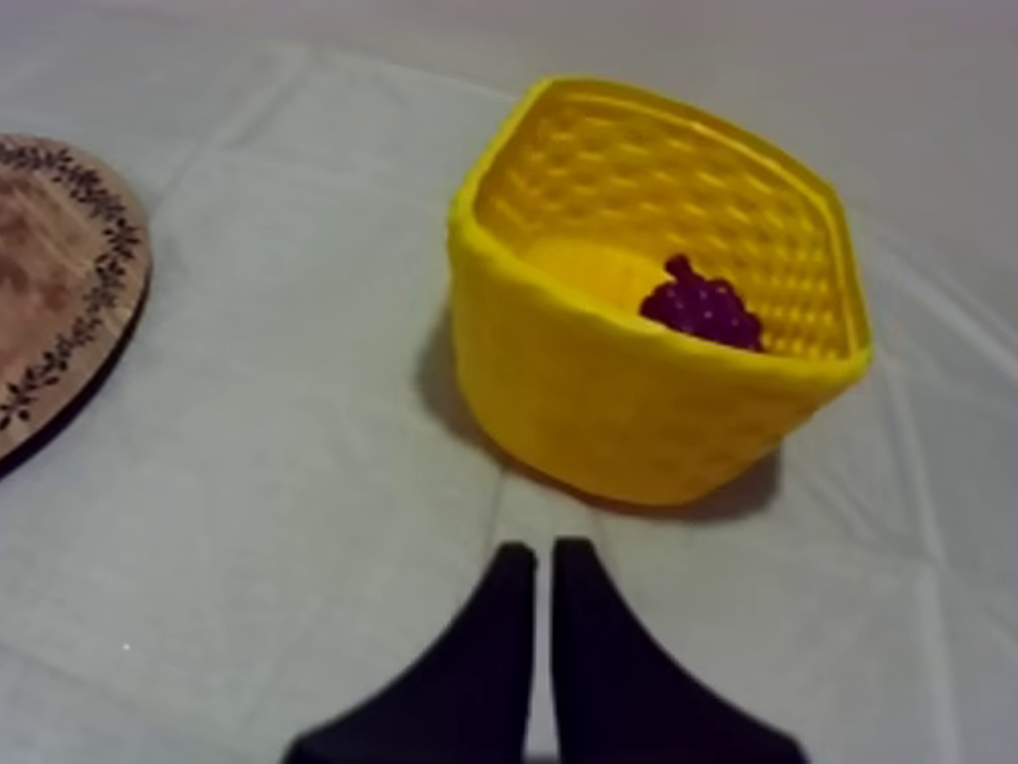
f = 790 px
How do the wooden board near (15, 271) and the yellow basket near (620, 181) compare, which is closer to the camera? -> wooden board
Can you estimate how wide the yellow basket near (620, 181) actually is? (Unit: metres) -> 0.158
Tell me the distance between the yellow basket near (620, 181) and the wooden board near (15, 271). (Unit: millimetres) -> 345
